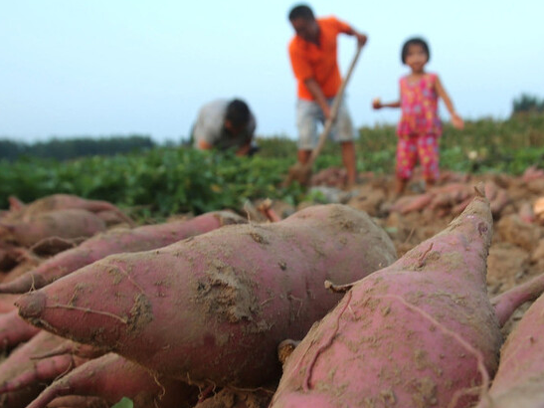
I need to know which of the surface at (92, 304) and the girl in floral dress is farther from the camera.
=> the girl in floral dress
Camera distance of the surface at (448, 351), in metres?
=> 1.4m
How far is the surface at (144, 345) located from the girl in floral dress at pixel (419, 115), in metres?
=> 3.7m
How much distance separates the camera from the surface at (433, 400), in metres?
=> 1.4m
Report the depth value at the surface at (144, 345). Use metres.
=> 1.6m
